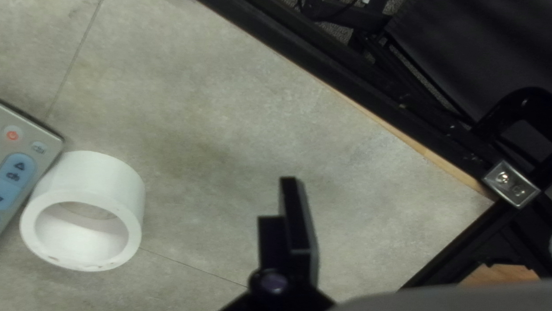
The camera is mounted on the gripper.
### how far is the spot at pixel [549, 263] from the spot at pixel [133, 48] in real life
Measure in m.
0.287 m

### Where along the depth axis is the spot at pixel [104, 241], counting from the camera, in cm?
28.0 cm

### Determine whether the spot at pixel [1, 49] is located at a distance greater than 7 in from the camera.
yes

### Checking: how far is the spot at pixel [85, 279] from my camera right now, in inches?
13.0 in

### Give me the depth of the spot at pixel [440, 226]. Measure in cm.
35.1 cm

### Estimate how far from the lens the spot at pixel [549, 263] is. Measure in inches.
11.9 in

